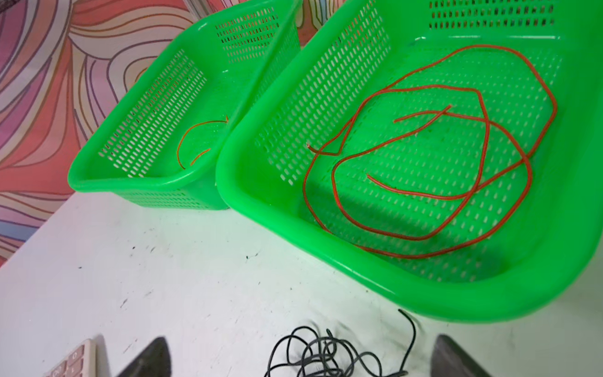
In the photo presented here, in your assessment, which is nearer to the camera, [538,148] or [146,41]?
[538,148]

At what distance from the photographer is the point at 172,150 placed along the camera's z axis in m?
0.518

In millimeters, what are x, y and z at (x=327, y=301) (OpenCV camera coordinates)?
(22, 93, 277)

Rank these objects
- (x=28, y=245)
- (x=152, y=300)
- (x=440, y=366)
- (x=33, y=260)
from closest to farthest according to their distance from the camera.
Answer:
(x=440, y=366), (x=152, y=300), (x=33, y=260), (x=28, y=245)

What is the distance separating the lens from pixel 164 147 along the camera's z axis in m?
0.519

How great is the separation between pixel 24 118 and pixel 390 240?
66.5cm

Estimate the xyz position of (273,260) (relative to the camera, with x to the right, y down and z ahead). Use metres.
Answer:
(-0.030, 0.069, 0.324)

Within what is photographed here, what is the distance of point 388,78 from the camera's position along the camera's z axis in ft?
1.370

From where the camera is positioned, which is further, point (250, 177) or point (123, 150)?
point (123, 150)

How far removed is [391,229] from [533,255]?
0.140 metres

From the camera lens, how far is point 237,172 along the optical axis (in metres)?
0.282

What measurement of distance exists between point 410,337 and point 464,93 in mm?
257

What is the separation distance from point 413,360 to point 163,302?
263mm

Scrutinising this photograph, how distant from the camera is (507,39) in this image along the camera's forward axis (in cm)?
36.8

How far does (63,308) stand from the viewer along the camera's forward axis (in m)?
0.404

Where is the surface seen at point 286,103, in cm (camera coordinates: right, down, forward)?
(-1.7, -8.6, 33.1)

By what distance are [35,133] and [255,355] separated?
1.949 feet

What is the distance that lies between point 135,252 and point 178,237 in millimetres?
69

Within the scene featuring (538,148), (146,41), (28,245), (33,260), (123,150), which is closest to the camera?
(538,148)

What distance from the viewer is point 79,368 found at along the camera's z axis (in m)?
0.316

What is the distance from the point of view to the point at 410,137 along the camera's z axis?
34.4 cm

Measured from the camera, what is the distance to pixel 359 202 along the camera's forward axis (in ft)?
1.052
